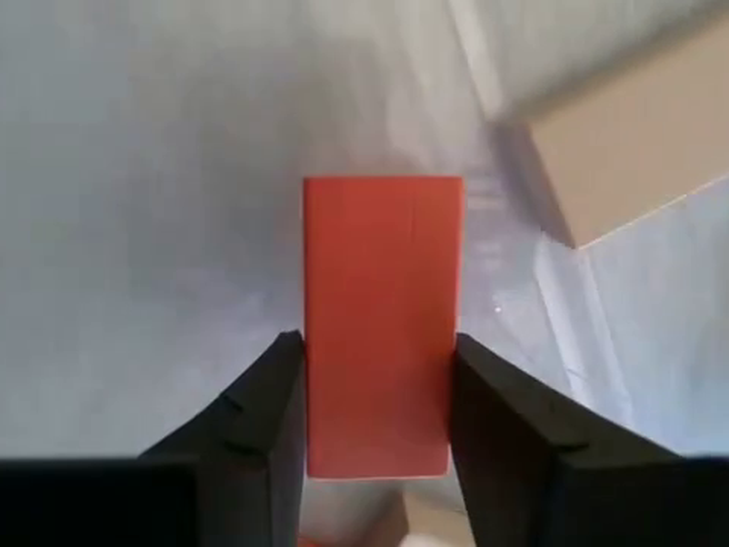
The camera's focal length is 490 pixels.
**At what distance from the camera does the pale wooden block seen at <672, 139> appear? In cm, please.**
Around 12.1 centimeters.

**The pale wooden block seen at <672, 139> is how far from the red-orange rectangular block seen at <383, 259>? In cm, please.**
Around 8.1 centimeters.

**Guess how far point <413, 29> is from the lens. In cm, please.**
Around 10.9 centimeters.

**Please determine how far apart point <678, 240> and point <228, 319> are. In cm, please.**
Around 11.5 centimeters.

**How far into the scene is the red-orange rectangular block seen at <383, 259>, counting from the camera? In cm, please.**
Around 8.7 centimeters.

